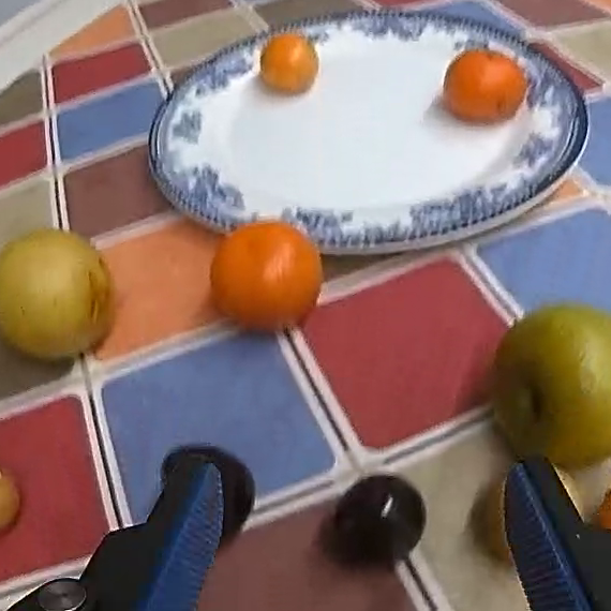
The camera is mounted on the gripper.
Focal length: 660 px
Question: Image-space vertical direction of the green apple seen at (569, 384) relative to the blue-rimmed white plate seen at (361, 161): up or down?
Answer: down

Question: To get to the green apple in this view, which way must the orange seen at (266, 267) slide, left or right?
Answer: right

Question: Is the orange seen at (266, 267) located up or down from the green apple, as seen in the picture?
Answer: up

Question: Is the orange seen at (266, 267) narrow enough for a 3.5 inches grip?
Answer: Yes.

